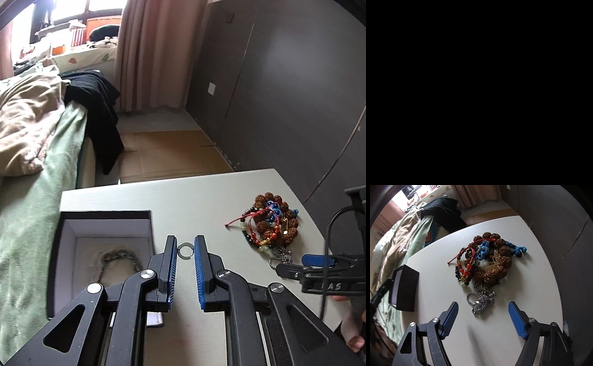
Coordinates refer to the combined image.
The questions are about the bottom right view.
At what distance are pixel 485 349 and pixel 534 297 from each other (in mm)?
111

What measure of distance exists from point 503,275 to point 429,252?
8.88 inches

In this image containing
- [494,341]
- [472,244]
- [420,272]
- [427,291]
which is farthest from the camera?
[420,272]

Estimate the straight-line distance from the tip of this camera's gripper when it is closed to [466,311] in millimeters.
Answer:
32

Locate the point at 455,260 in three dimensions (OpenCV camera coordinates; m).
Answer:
(-0.056, -0.042, 0.171)

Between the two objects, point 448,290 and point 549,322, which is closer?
point 549,322

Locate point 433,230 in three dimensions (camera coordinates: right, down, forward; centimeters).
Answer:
(-37.8, -38.4, 49.2)

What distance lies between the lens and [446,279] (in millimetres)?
163

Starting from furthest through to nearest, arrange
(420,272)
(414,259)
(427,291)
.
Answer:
(414,259) → (420,272) → (427,291)

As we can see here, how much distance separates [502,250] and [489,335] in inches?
5.12

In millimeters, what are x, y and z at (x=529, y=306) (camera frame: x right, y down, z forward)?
(68, 37, 109)

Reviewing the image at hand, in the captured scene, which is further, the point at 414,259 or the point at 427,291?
the point at 414,259

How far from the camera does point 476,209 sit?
0.985 m

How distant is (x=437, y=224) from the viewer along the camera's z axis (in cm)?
54.3

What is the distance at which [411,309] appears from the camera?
157 mm

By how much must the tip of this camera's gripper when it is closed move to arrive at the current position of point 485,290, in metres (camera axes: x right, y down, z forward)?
(0.003, -0.022, 0.001)

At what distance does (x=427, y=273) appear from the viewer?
186mm

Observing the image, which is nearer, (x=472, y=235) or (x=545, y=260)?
(x=545, y=260)

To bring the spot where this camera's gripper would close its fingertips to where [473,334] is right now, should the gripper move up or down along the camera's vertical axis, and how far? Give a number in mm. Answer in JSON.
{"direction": "down", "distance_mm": 49}

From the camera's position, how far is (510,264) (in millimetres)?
116

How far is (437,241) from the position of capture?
0.710 feet

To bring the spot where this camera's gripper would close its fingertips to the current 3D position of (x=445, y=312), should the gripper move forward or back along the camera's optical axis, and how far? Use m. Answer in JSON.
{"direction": "back", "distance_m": 0.044}

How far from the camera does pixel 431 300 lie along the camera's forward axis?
0.519 feet

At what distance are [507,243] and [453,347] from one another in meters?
0.213

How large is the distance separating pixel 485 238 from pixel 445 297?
0.434ft

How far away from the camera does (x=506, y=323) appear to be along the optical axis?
11.1 centimetres

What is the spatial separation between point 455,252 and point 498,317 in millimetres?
157
